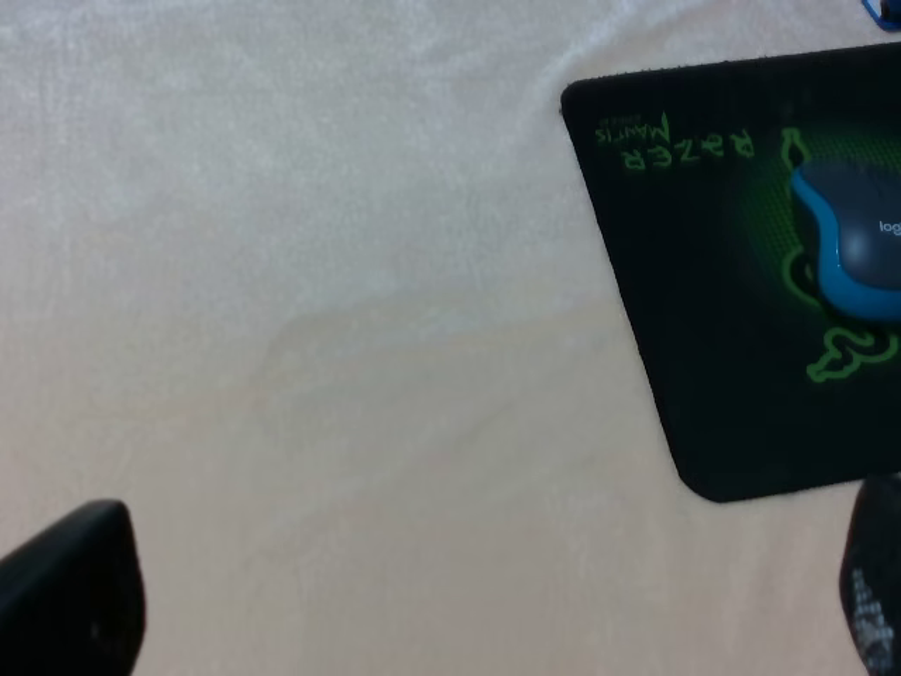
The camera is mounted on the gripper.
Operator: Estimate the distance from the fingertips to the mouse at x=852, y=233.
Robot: Looks like 325 mm.
